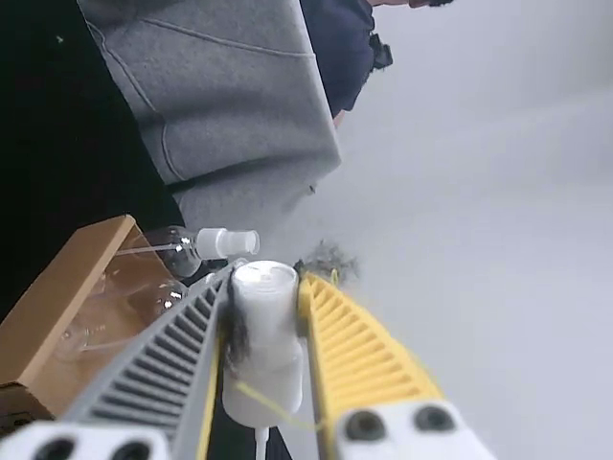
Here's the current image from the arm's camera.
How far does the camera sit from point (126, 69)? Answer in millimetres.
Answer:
The depth is 589 millimetres.
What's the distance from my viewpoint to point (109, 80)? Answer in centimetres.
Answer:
Point (109, 80) sits about 46.8 centimetres away.
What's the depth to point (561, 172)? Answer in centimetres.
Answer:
It's about 155.0 centimetres away.
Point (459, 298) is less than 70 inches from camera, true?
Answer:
Yes
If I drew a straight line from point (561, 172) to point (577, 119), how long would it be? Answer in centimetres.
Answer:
About 31.9 centimetres.
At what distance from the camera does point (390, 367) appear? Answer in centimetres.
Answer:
9.1 centimetres.
